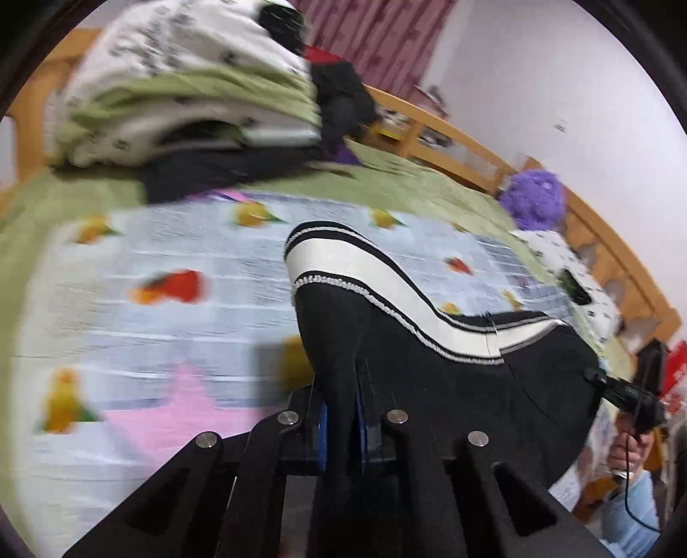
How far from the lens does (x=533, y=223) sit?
1059mm

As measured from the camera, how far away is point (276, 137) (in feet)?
1.406

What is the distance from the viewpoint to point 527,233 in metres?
0.970

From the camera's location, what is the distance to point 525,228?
1.099 meters

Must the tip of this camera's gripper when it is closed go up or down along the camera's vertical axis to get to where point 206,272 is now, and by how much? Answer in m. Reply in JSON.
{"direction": "up", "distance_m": 0.063}

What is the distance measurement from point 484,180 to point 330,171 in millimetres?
1047

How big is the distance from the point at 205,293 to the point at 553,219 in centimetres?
152.3

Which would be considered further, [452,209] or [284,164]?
[452,209]

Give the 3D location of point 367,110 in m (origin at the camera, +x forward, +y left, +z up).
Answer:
(0.576, -0.076, 0.503)

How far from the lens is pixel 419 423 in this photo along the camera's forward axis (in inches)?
2.77

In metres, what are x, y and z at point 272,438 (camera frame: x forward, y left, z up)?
(0.068, 0.020, -0.041)

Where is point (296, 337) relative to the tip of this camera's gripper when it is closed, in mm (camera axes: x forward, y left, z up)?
(125, 42, -4)

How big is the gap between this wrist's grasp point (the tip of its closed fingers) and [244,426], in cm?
11.1

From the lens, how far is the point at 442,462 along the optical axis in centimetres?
5.5

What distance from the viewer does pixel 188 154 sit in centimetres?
35.9

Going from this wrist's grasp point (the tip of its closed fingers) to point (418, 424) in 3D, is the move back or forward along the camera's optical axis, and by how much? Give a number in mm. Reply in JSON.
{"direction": "back", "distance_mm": 61}

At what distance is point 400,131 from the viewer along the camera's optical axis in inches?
58.22

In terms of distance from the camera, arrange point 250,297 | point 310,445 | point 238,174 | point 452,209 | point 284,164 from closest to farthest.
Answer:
point 310,445
point 250,297
point 238,174
point 284,164
point 452,209

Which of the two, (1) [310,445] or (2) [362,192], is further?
(2) [362,192]

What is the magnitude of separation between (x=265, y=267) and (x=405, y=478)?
0.282 metres

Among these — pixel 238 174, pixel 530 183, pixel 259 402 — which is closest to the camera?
pixel 259 402

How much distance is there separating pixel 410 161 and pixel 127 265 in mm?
1059

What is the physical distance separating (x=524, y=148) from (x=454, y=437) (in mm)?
1912

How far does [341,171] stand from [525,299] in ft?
1.864

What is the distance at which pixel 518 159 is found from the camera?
1.253 m

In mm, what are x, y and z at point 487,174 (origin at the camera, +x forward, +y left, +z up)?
(1242, -865, 724)

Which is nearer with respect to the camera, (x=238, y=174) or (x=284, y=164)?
(x=238, y=174)
